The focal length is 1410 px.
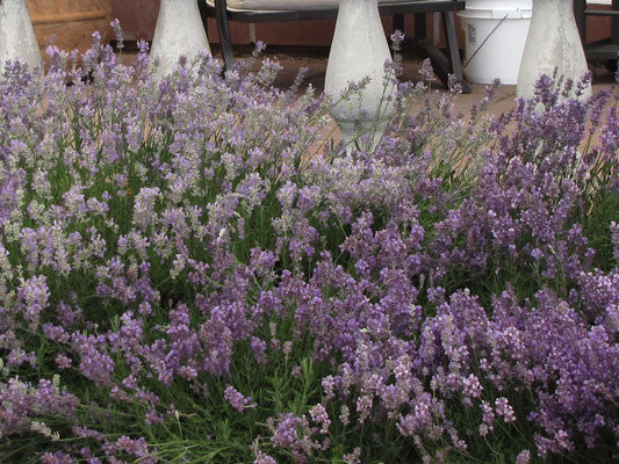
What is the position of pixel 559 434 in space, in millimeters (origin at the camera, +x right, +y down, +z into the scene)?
(354, 288, 2022)

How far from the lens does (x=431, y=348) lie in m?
2.15

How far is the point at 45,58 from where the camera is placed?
20.7ft

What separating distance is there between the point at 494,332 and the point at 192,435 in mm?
505

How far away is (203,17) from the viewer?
23.2 ft

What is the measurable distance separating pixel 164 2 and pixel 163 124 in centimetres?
84

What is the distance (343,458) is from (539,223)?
74 cm

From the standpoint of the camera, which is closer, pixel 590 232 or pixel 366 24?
pixel 590 232

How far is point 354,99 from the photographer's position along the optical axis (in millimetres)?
3752

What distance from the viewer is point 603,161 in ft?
11.1

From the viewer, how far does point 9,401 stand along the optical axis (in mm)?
2151

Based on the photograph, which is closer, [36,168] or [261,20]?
[36,168]

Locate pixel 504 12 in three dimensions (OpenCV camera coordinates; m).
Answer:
(0.97, -1.09, 7.05)

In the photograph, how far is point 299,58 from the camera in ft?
27.5

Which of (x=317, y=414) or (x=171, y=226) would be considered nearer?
(x=317, y=414)

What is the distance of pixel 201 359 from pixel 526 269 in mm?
820

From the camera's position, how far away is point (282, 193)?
2.62 metres

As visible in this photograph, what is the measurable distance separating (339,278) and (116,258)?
418 millimetres

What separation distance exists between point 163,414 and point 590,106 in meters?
1.47

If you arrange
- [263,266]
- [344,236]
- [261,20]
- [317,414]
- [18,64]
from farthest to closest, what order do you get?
[261,20] > [18,64] > [344,236] > [263,266] > [317,414]

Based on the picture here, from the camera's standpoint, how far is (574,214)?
9.92 ft

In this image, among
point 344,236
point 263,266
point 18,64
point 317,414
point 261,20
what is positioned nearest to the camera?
point 317,414

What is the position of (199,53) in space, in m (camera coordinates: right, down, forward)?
(-0.29, -0.48, 3.76)
